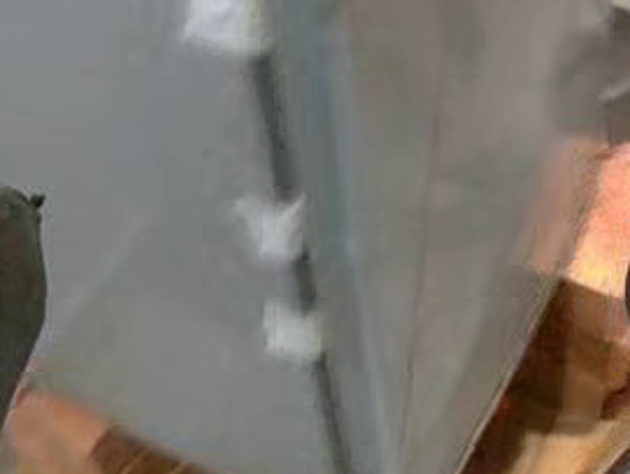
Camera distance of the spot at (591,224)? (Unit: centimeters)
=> 90.3 centimeters.
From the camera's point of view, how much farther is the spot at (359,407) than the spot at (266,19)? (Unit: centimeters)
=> Just about 17.0 centimeters.
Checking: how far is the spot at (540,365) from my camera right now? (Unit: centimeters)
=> Looks like 96.2 centimeters.
